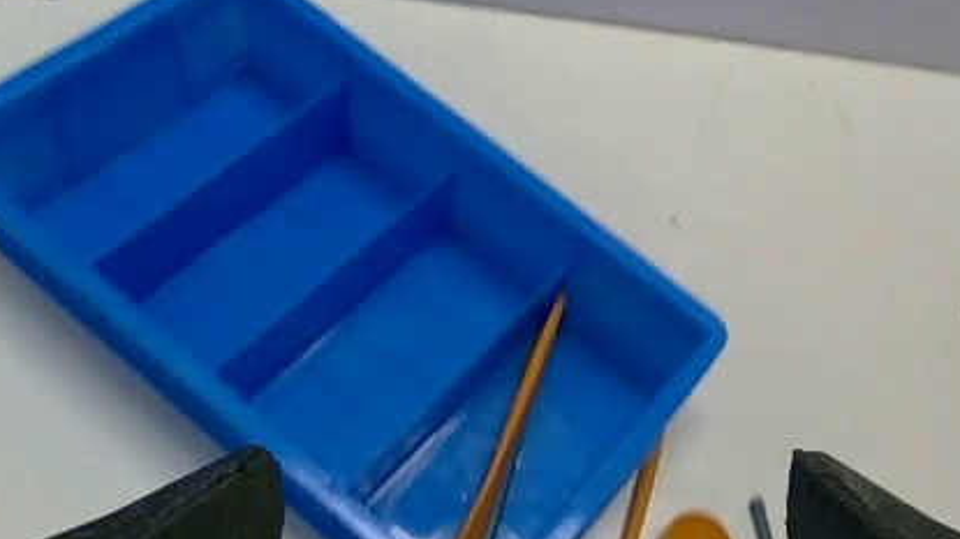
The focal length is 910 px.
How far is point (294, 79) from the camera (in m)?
0.535
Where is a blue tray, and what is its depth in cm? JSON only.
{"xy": [248, 276], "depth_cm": 50.2}
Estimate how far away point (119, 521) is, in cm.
10.8
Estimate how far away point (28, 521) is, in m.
0.428
